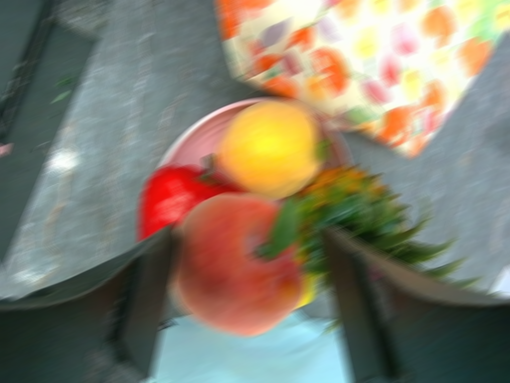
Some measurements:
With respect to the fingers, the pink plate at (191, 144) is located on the left.
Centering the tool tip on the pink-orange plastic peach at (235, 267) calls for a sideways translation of 0.6 cm left.
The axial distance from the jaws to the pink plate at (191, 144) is 11.0 cm.
